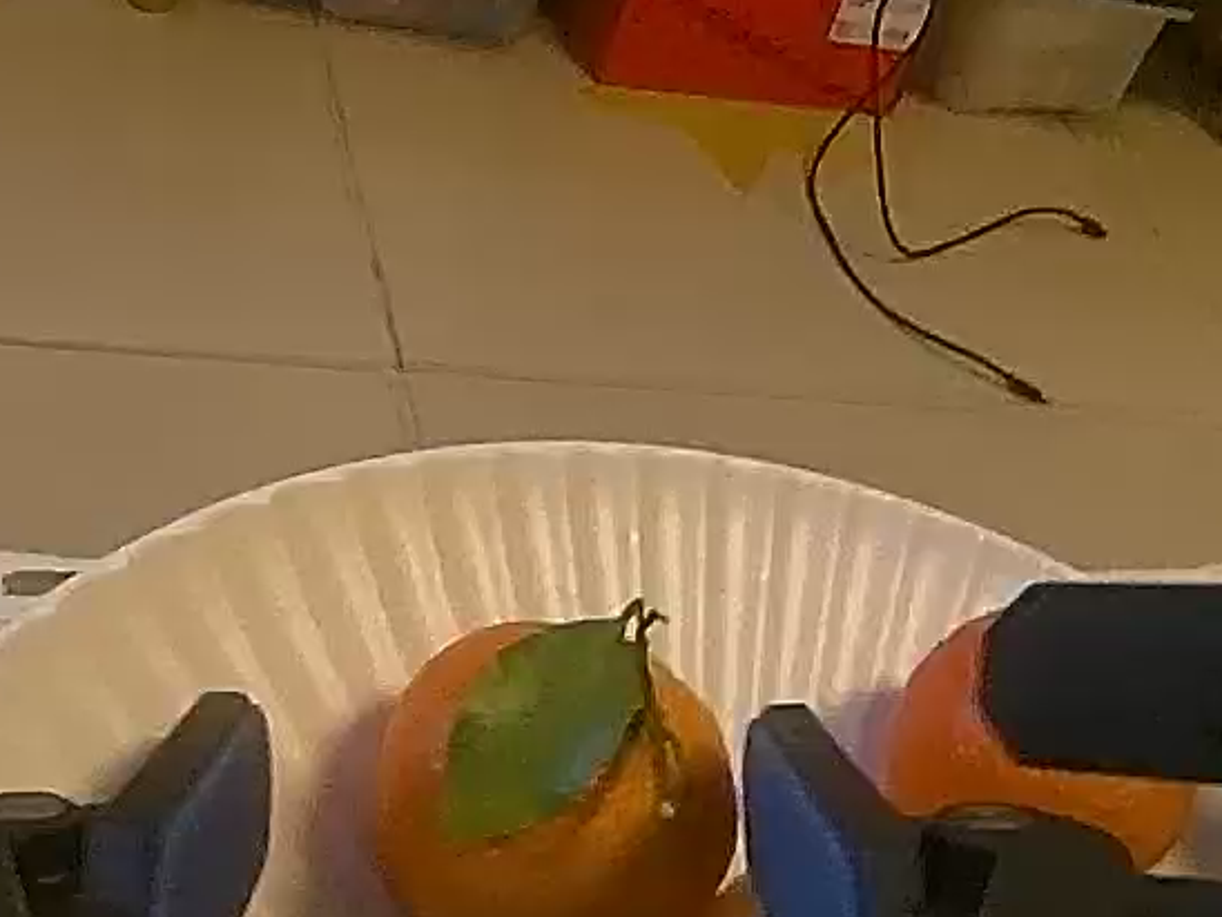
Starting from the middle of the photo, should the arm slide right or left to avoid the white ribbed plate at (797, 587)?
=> left
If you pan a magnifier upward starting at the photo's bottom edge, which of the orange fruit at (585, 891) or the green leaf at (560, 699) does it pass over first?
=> the orange fruit
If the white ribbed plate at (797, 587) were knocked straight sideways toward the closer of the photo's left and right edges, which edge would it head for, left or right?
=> right
